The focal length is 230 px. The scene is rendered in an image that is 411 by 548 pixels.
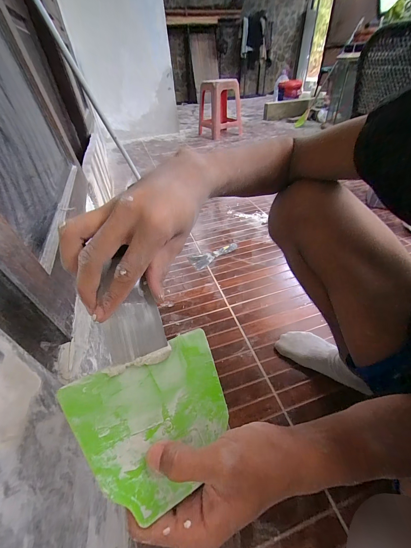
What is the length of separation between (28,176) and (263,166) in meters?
0.403

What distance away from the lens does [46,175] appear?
49.0cm

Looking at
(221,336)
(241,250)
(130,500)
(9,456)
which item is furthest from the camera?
(241,250)

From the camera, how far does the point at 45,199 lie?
44.2cm

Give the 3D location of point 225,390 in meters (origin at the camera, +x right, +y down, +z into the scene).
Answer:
(0.046, 0.276, 0.547)

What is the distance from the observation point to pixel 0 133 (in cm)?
36.1

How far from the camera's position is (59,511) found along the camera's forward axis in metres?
0.244

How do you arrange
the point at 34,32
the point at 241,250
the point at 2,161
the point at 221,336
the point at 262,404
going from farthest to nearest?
the point at 34,32 → the point at 241,250 → the point at 221,336 → the point at 262,404 → the point at 2,161

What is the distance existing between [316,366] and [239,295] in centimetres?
30.5

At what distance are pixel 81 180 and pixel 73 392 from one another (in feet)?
2.637

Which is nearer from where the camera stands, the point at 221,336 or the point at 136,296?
the point at 136,296

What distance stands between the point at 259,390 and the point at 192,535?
44.1 centimetres

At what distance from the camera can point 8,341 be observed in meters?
0.239

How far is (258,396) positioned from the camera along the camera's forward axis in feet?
1.772

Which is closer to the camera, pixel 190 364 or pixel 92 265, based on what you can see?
pixel 92 265

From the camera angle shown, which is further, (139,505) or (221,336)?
(221,336)

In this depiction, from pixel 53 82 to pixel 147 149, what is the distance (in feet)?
4.168

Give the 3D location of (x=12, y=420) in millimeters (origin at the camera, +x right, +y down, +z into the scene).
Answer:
(-179, 136, 215)

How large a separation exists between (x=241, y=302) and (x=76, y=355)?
1.641 feet

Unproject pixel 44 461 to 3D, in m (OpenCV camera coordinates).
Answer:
(-0.169, 0.197, 0.244)

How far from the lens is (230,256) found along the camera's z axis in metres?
0.945

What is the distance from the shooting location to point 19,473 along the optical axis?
209mm

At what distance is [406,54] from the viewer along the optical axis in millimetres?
1802
